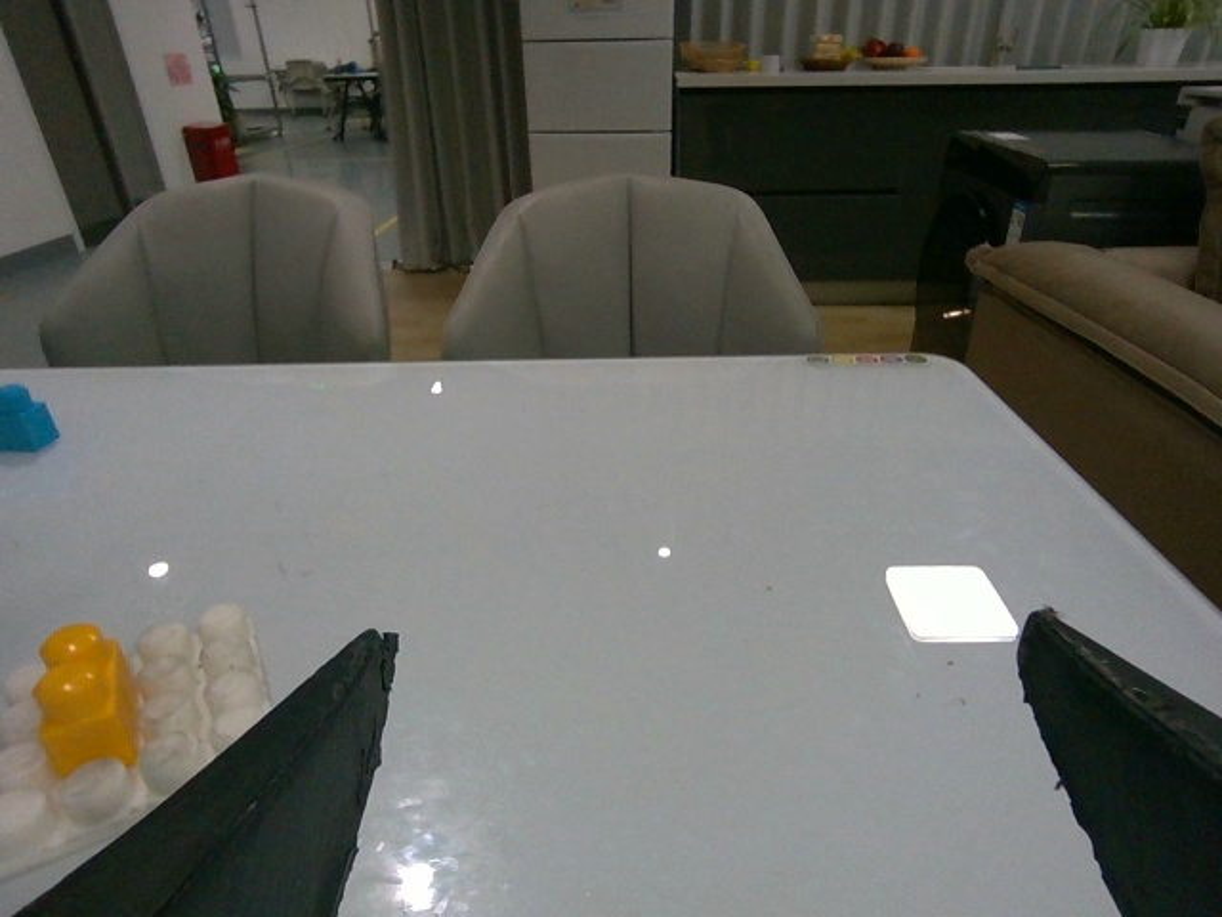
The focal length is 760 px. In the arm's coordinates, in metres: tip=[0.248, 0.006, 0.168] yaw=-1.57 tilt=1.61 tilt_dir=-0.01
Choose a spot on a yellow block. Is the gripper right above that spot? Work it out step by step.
Yellow block: at (83, 694)
Going straight down, the gripper lands: below the picture
Offset right in the picture: about -0.266 m
Offset up in the picture: about 0.189 m
Picture right, in the arm's axes = (cos(yaw), sin(yaw)) = (cos(-1.57), sin(-1.57)) = (0.001, -1.000)
Picture up, in the arm's axes = (-sin(yaw), cos(yaw)) = (1.000, 0.001)
Move = offset right * picture right + offset up * picture up = -0.266 * (0.001, -1.000) + 0.189 * (1.000, 0.001) = (0.189, 0.266) m
Target = tip + move = (0.248, 0.006) + (0.189, 0.266) = (0.437, 0.272) m
Length of the move = sqrt(0.189^2 + 0.266^2) = 0.326 m
Lined up (within 0.02 m)? 0.326 >= 0.02, so no
